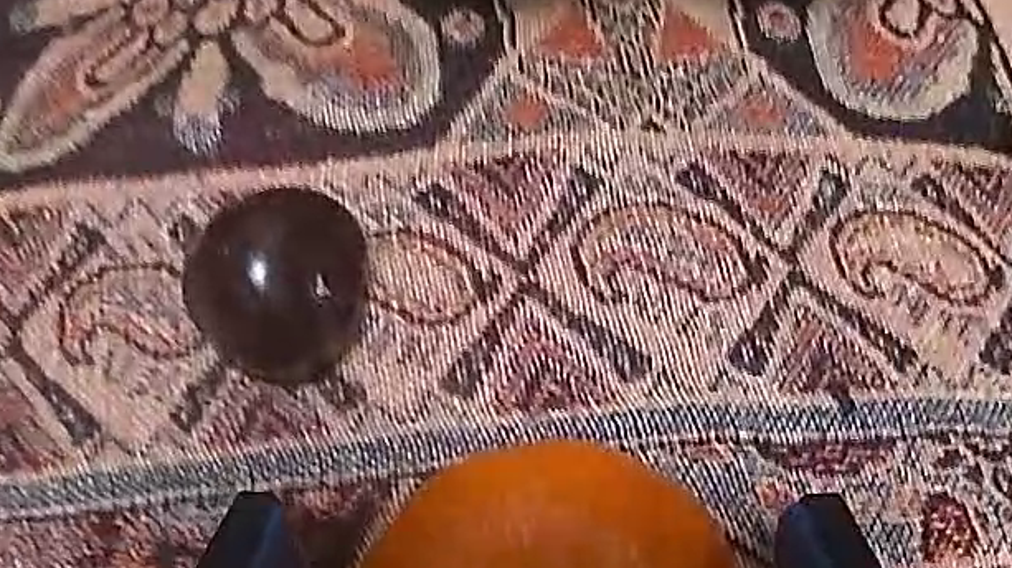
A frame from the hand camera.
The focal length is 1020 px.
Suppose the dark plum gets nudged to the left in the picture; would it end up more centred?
No
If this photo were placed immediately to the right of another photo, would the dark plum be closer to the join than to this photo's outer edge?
Yes
